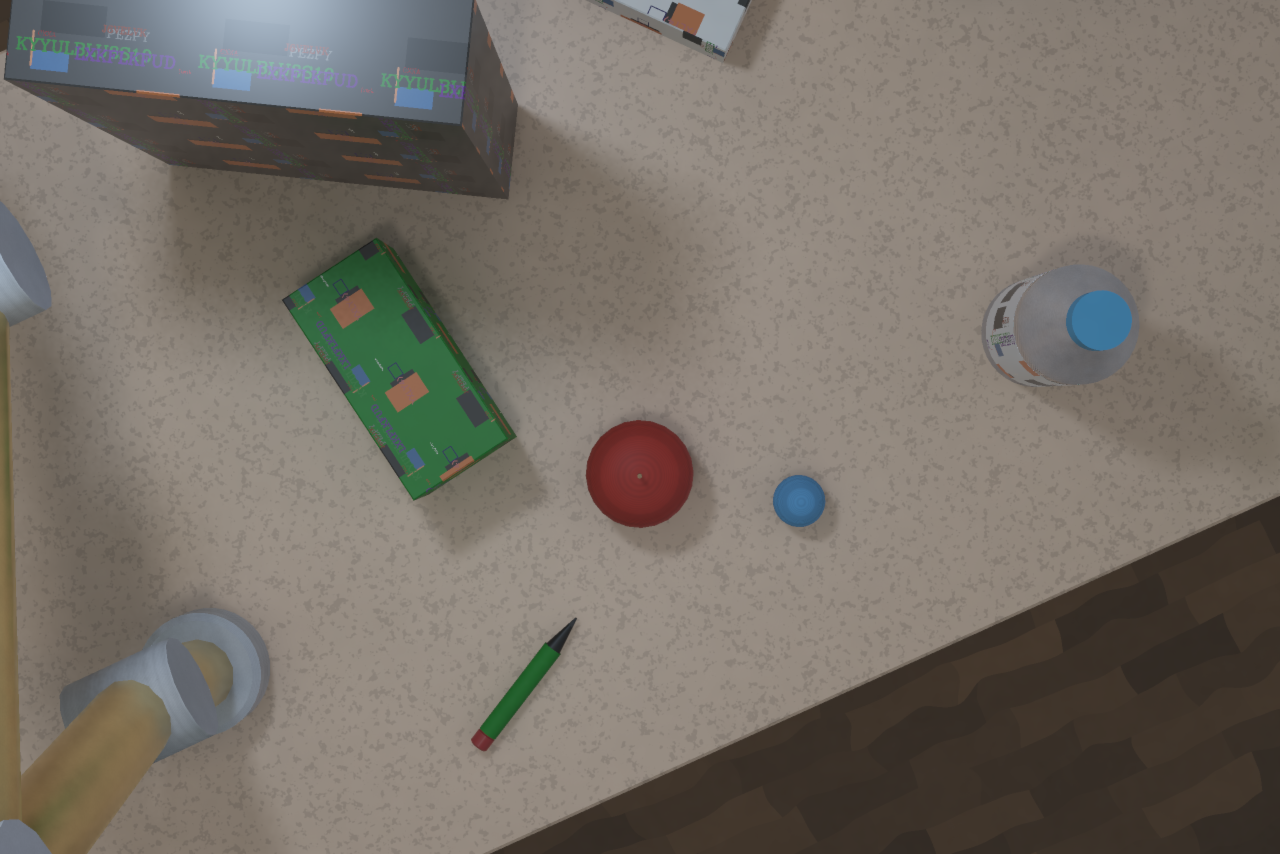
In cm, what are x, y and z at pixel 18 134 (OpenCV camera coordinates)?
(-36.2, -17.0, 109.2)

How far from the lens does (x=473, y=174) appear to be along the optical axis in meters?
0.983

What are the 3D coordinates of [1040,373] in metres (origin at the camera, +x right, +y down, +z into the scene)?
(0.212, -0.028, 0.992)

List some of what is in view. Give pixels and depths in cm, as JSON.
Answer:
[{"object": "bottle", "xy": [1061, 327], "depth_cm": 95.6}, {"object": "box", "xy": [282, 85], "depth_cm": 80.6}]

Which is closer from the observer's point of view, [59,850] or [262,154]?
[59,850]

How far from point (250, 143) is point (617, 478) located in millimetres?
268

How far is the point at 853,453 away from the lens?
1.094 metres

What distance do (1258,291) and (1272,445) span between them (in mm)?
90

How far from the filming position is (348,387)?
101.9 cm

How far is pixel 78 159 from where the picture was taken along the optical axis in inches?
43.00

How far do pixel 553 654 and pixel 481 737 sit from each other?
64 mm

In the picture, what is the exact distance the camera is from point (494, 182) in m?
1.010

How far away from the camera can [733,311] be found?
1093 millimetres

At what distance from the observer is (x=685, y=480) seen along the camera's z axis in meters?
1.050

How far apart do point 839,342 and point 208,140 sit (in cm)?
37.6

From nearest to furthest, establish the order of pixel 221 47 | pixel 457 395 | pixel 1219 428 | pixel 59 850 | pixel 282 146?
pixel 59 850 < pixel 221 47 < pixel 282 146 < pixel 457 395 < pixel 1219 428

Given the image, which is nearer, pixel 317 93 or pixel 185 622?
pixel 317 93

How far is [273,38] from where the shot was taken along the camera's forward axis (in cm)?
80.6
